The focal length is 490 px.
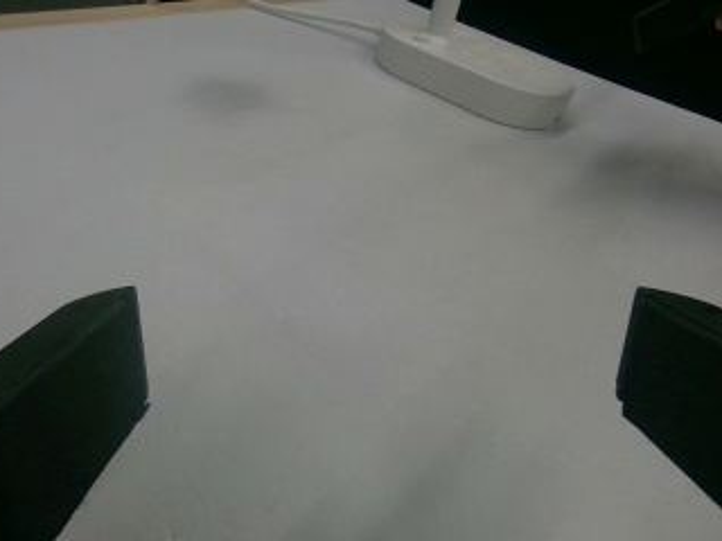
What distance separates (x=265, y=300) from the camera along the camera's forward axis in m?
0.206

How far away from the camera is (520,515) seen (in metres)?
0.162

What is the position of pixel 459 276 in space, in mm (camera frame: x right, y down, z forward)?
(48, 3, 246)

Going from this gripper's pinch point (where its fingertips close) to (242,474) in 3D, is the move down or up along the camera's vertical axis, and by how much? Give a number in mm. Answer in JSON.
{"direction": "down", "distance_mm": 56}

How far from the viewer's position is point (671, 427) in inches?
3.00

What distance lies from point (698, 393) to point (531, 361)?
14.7 cm

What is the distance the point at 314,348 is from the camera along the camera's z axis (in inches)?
7.64

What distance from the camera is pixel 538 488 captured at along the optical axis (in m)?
0.171

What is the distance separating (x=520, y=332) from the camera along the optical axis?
0.742 ft

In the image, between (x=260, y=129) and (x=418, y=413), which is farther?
(x=260, y=129)

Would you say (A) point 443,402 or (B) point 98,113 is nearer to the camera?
(A) point 443,402

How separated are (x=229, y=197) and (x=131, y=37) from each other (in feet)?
0.734

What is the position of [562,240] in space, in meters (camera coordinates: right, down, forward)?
(0.117, -0.018, 0.290)

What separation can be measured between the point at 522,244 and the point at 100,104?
0.267m

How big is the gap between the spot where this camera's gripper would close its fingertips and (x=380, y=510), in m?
0.078

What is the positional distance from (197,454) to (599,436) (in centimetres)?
14.9

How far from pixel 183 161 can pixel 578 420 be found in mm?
232

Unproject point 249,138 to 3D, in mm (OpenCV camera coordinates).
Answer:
(-70, -82, 301)

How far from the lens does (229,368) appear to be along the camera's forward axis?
179mm

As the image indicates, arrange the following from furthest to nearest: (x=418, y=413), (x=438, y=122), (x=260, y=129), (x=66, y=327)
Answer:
(x=438, y=122) → (x=260, y=129) → (x=418, y=413) → (x=66, y=327)

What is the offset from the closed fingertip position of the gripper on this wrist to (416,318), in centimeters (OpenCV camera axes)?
(2.0, 1.4, 10.4)

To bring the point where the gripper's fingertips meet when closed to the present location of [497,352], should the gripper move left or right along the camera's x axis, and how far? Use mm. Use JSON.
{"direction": "right", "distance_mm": 55}

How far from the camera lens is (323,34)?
0.471 metres

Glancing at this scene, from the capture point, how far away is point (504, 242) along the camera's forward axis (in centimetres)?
27.5

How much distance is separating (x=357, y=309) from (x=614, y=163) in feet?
0.913

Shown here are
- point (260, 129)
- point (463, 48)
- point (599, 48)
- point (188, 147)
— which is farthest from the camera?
point (599, 48)

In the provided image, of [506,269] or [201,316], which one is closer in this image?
[201,316]
